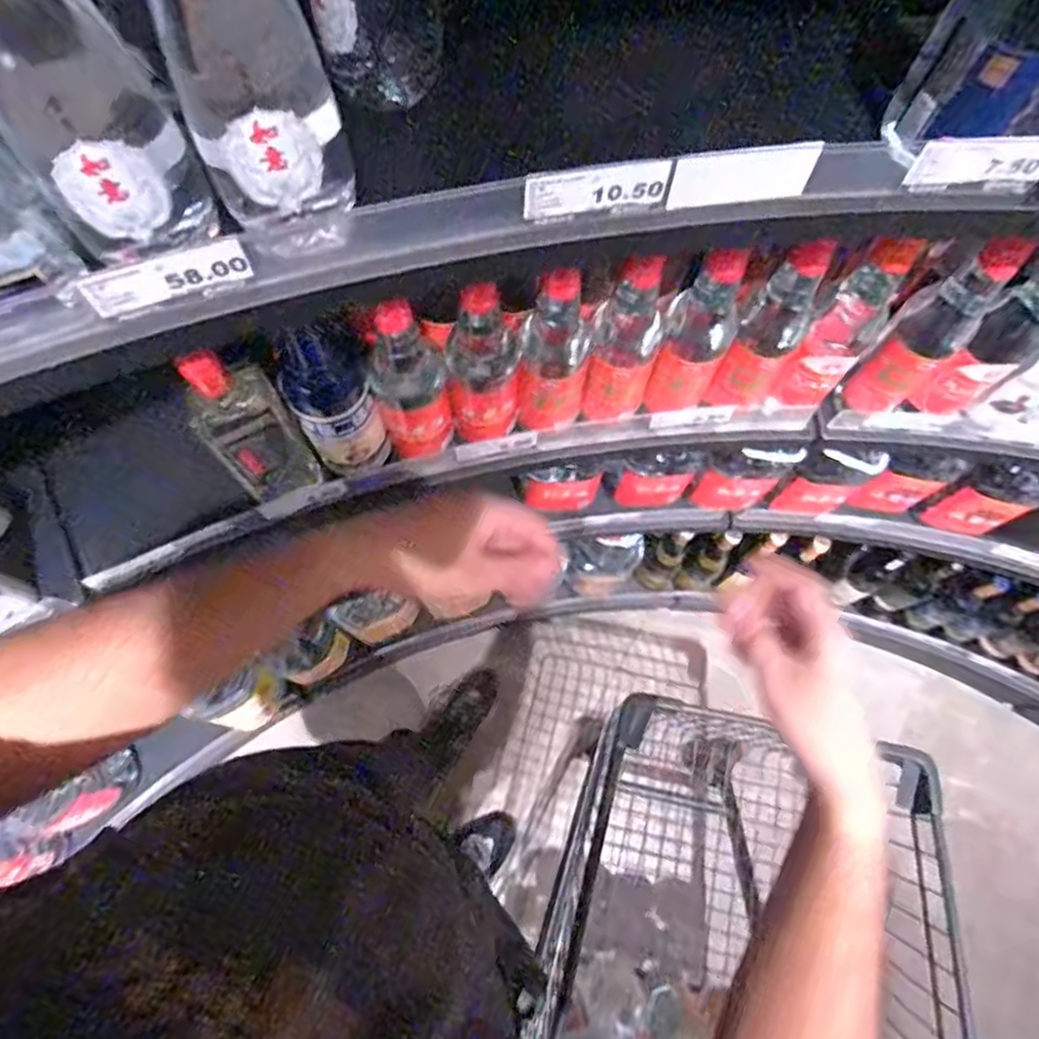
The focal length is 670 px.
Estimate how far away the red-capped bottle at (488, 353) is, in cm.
63.7
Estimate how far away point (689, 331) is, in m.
0.616
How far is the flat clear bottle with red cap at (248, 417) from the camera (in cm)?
61.0
